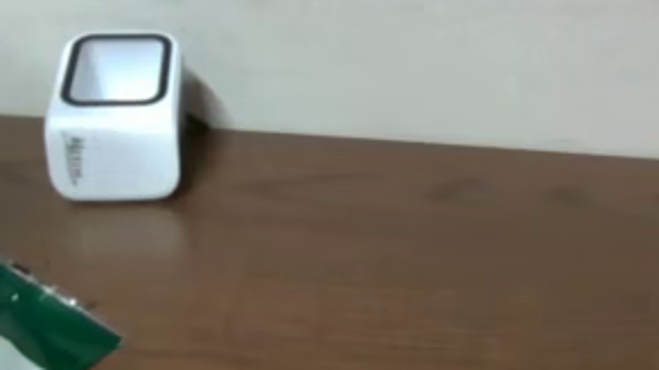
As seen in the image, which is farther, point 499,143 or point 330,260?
point 499,143

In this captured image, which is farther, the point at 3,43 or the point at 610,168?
the point at 3,43

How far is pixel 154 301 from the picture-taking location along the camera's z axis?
40.7 cm

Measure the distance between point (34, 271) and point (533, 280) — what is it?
0.29m

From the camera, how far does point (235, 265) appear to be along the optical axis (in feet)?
1.45

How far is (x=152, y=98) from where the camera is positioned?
1.668ft

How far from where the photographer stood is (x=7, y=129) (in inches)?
24.58

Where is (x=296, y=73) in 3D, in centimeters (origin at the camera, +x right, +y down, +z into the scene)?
(-2.6, -8.9, 60.1)

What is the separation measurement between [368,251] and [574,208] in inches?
6.23

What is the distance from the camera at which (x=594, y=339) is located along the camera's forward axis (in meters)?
0.38

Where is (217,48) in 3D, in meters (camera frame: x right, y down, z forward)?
(-0.089, -0.109, 0.602)

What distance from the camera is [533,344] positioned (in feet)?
1.24

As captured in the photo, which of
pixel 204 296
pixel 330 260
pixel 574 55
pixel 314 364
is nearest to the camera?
pixel 314 364

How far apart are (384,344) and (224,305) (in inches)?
3.64

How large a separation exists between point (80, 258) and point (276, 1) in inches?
9.97

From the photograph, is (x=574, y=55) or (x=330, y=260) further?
(x=574, y=55)

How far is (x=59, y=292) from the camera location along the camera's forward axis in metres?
0.41

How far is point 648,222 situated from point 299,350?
0.892 feet

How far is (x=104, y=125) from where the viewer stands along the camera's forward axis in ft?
1.60

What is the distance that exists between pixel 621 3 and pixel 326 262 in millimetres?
296

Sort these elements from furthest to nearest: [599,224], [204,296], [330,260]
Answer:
[599,224] > [330,260] > [204,296]

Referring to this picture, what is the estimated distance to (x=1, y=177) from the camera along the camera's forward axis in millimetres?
542

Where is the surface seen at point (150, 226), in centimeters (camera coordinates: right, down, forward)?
(-11.7, 2.8, 48.0)
